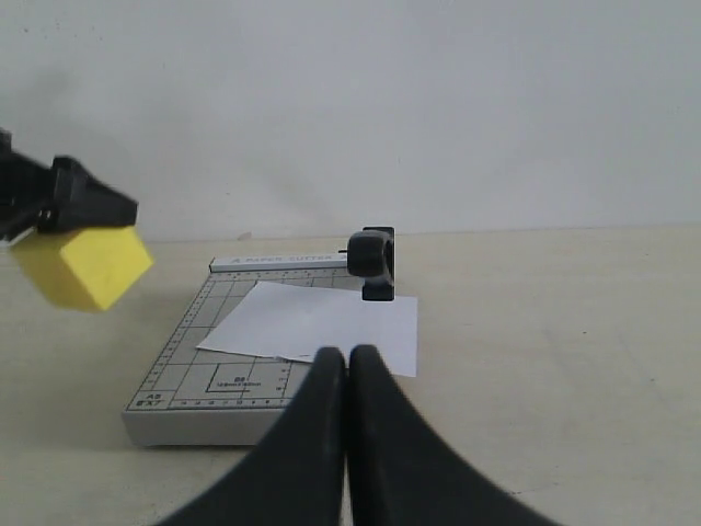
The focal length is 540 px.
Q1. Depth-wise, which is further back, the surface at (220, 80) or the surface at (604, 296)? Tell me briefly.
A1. It would be the surface at (220, 80).

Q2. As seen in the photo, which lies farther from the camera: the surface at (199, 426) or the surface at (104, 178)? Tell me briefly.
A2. The surface at (104, 178), by depth.

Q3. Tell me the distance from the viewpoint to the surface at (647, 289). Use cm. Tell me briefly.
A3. 54.3 centimetres.

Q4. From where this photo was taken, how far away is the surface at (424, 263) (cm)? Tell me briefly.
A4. 63.7 centimetres from the camera.

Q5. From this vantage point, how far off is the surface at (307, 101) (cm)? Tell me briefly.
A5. Maybe 65.0 centimetres.

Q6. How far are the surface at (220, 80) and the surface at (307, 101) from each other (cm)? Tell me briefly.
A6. Around 10.6 centimetres.

